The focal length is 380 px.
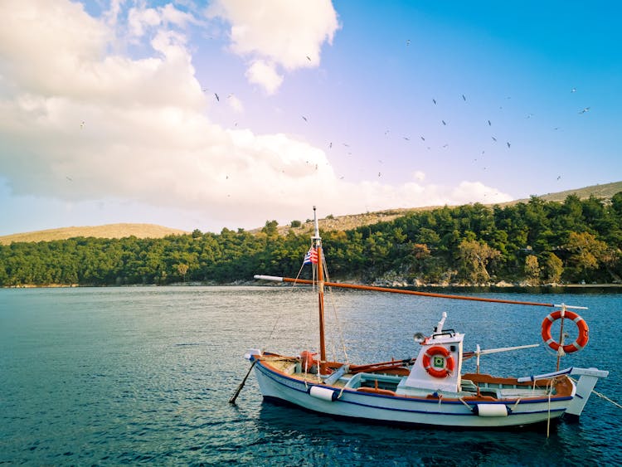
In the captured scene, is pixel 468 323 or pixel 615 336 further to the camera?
pixel 468 323

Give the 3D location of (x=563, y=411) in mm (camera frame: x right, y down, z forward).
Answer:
(11467, 8097, 17281)

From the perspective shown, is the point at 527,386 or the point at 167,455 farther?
the point at 527,386

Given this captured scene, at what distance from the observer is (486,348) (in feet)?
116

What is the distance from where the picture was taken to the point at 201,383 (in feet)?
87.9

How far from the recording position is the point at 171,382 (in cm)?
2727

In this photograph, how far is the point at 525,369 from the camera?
28.0 m

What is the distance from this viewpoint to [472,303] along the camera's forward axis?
74.7 m

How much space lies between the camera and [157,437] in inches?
733

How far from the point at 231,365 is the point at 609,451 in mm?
24694

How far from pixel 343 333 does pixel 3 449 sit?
110ft

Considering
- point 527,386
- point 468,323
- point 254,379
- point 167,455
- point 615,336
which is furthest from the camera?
point 468,323

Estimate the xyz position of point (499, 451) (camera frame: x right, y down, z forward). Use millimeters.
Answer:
(8064, 9322, 16266)

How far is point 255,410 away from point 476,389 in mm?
12285

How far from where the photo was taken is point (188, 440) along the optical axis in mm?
18125

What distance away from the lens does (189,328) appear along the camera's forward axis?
50.5m

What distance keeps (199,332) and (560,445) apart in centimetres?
4008

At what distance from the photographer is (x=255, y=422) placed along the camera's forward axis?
66.3ft

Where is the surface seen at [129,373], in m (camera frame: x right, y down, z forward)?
(-14.28, 11.05, 30.00)

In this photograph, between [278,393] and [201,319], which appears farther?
[201,319]

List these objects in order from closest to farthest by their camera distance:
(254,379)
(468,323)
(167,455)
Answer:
1. (167,455)
2. (254,379)
3. (468,323)

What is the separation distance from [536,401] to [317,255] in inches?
517

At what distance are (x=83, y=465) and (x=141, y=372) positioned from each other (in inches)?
578
